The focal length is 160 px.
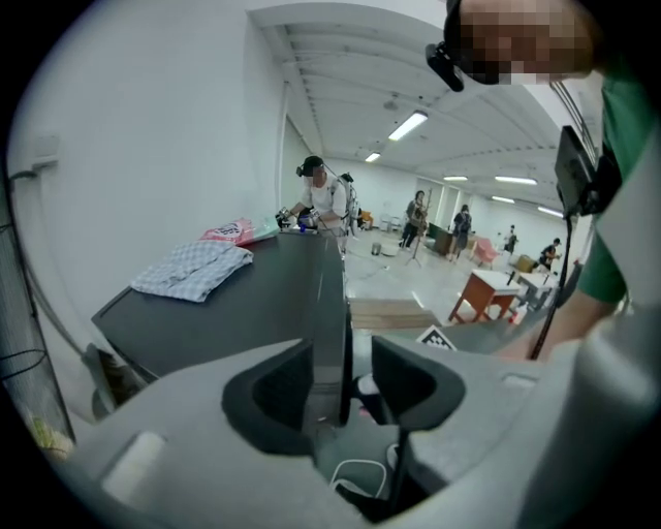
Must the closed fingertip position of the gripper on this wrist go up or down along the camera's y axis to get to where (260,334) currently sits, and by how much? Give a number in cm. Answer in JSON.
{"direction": "down", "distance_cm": 4.8}

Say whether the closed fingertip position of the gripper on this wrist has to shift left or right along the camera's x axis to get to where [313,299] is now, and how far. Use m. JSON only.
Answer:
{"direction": "left", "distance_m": 0.050}

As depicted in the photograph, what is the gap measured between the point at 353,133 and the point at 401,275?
3404mm

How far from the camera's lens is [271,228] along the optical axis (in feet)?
1.64

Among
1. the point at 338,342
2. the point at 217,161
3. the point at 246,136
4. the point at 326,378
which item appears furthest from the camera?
the point at 246,136

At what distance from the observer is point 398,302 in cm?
198.0

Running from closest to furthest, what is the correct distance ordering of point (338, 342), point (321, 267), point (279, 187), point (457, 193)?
point (338, 342)
point (321, 267)
point (279, 187)
point (457, 193)

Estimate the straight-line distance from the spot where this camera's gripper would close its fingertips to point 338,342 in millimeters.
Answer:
98

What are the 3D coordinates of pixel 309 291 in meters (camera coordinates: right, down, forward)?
(-0.052, 0.060, 0.284)

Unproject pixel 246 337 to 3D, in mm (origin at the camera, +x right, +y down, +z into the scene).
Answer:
(-122, 104, 178)

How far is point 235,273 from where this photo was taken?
0.31m

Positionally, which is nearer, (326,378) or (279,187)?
(326,378)

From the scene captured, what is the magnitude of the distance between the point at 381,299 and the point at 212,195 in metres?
2.08

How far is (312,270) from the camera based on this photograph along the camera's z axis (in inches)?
13.99

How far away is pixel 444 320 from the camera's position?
1.72 m

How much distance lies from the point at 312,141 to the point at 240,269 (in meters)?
4.40

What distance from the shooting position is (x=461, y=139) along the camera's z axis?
211.9cm

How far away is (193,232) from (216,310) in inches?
27.87

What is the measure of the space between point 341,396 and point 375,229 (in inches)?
222.35

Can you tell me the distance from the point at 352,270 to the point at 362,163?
4.05m

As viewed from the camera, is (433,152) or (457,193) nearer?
(433,152)

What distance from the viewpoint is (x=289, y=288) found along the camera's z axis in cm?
28.6

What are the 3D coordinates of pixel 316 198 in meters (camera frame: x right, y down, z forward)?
(-0.228, -0.665, 1.625)

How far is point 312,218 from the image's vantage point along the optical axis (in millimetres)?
1551

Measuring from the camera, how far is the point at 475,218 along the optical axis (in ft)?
15.07

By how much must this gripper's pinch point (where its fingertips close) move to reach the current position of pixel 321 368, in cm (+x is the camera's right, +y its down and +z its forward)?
(-2.6, 7.1, 4.6)
